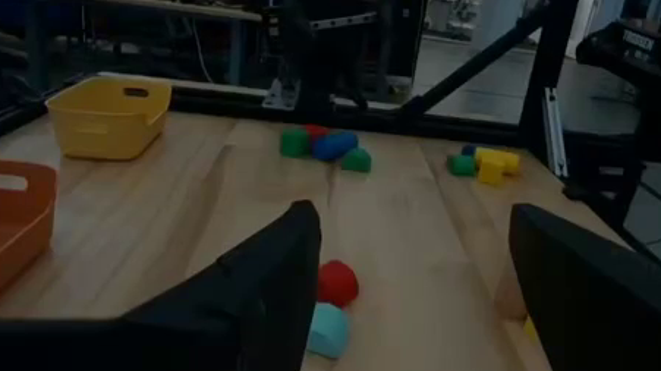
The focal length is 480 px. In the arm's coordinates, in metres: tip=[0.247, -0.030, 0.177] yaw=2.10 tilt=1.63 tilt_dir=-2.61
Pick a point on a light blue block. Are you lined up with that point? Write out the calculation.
Light blue block: pixel (329, 318)
Spot straight below the gripper: below the picture
Error right in the picture ~ -0.023 m
Error up in the picture ~ 0.177 m
Picture right, in the arm's axes = (cos(yaw), sin(yaw)) = (cos(2.10), sin(2.10)) = (-0.505, 0.863)
Picture up, in the arm's axes = (-sin(yaw), cos(yaw)) = (-0.863, -0.505)
Move = error right * picture right + error up * picture up = -0.023 * (-0.505, 0.863) + 0.177 * (-0.863, -0.505) = (-0.141, -0.109) m
Goal = tip + move = (0.247, -0.030) + (-0.141, -0.109) = (0.106, -0.139) m
Length of the move = sqrt((-0.141)**2 + (-0.109)**2) = 0.178 m
Lined up (within 0.02 m)? 0.178 >= 0.02, so no
